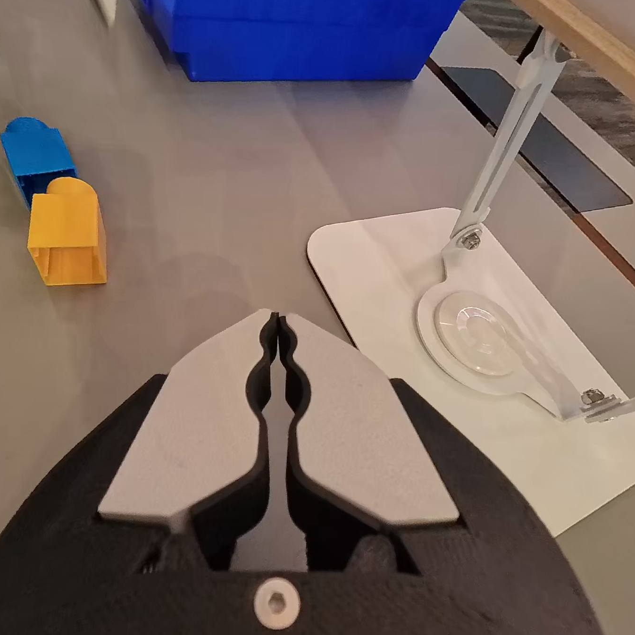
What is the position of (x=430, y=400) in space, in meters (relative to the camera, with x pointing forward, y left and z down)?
(0.228, -0.064, 0.049)

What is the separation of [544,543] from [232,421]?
59 millimetres

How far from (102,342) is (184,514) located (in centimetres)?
15.9

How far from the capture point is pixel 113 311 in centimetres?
20.1

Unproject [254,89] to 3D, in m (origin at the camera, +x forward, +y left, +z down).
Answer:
(0.365, 0.062, -0.213)

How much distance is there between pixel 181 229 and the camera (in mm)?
246

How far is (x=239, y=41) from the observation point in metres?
0.331

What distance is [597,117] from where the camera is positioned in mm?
2831

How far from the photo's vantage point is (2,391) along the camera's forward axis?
16.1 centimetres

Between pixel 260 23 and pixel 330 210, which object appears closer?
pixel 330 210

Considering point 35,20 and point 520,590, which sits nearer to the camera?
point 520,590

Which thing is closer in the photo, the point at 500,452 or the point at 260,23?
the point at 500,452

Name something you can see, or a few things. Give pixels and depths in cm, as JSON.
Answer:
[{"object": "blue bin", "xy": [294, 32], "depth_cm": 34.8}]

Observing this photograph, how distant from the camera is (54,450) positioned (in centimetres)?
15.5

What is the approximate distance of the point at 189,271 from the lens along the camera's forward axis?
23.1 cm

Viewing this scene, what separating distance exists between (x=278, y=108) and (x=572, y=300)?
298 mm

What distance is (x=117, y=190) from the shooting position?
0.248 meters

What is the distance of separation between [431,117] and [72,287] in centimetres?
39.3
